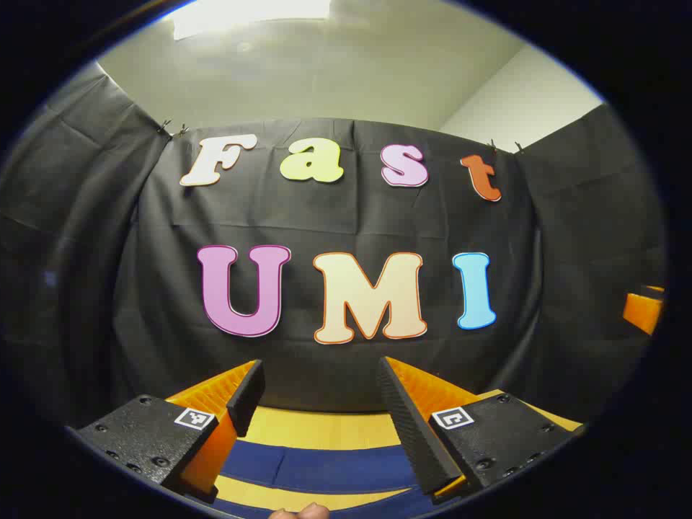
Tell me the distance between the table @ (x=324, y=427) and the point at (x=233, y=319). (Unit: millimeters)

Approx. 487 mm

How far is the point at (x=499, y=241) away from the point at (x=315, y=338), in millimeters?

Approx. 775 mm

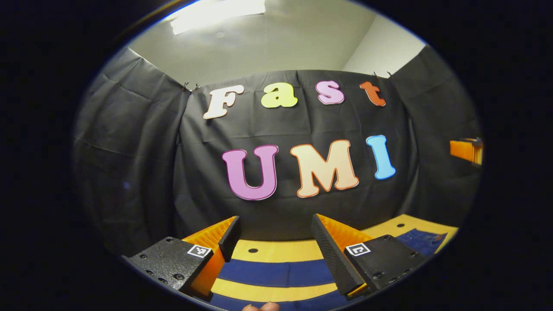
Tell me the distance between the point at (x=373, y=169) and the yellow wooden table @ (x=276, y=249). (Unit: millimeters)

Approx. 754 mm

How far is the point at (x=221, y=155) away from the point at (x=244, y=225), in millimeters?

Approx. 485 mm

